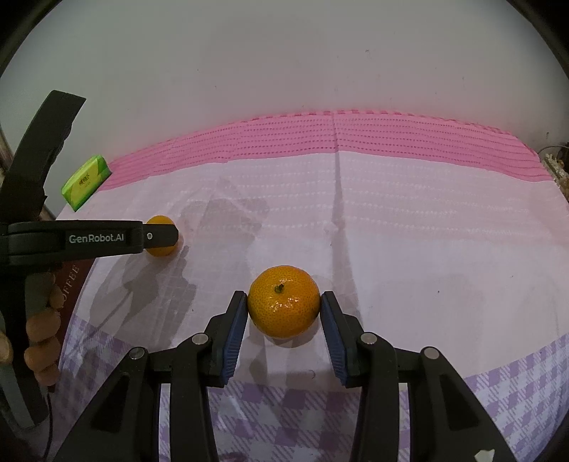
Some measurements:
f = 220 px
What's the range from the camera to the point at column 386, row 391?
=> Estimated at 48 millimeters.
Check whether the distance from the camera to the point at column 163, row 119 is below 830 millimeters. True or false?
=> True
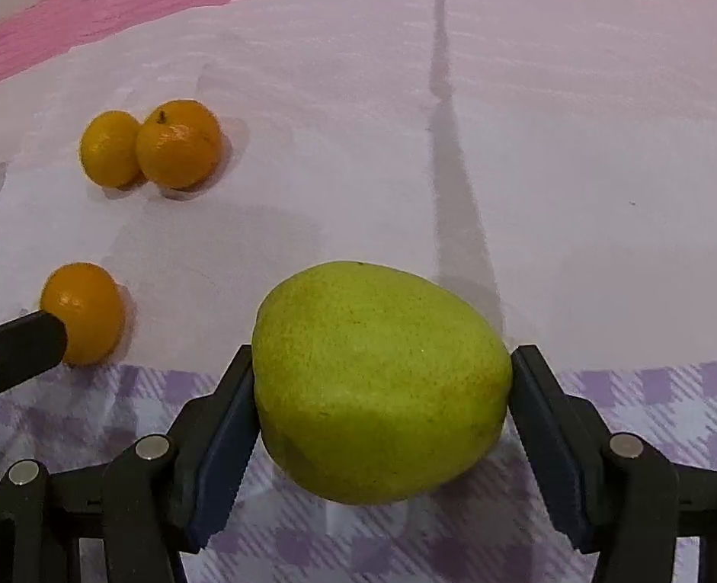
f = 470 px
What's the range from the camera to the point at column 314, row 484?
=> Estimated at 102 millimeters.
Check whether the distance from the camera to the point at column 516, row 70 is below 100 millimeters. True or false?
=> False
